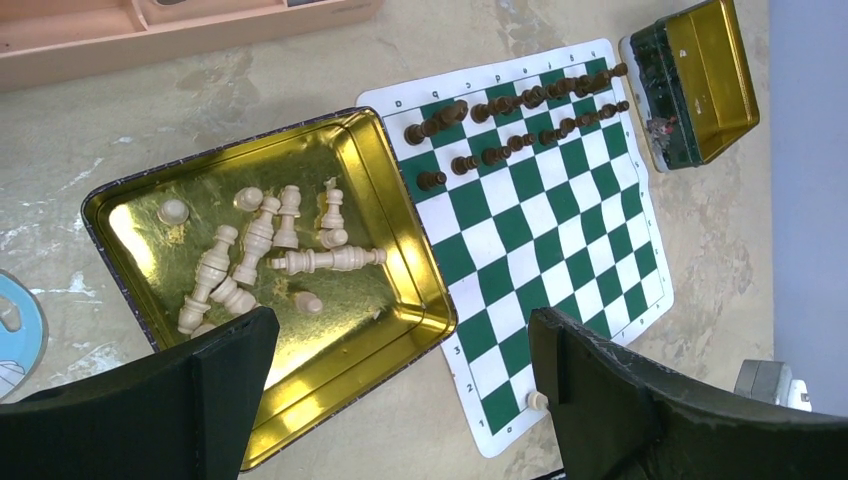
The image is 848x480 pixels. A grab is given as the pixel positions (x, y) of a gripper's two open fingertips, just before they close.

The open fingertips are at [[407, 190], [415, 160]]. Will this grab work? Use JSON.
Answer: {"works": false, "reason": "slips"}

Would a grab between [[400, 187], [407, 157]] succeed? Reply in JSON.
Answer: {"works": false, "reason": "misses"}

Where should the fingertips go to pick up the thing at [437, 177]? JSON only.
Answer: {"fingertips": [[421, 158], [432, 201]]}

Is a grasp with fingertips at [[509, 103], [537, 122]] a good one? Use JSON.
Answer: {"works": false, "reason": "misses"}

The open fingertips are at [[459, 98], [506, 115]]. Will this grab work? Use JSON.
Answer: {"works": true}

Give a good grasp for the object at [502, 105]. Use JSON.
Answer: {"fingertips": [[478, 94], [488, 129]]}

